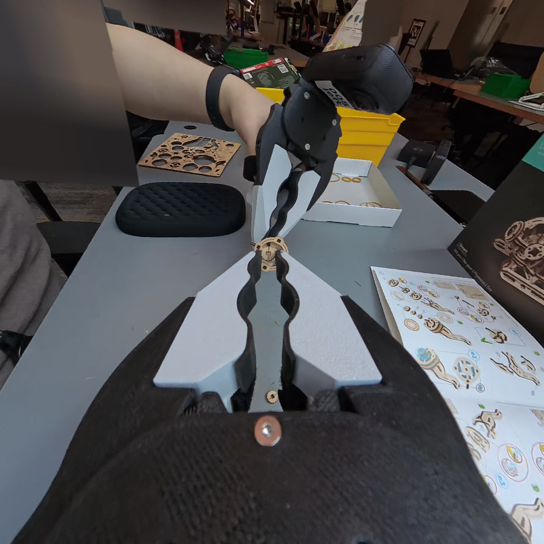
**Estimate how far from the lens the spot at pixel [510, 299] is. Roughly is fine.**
approximately 0.26 metres

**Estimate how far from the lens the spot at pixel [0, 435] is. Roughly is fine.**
approximately 0.16 metres

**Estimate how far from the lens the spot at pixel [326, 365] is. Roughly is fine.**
approximately 0.07 metres

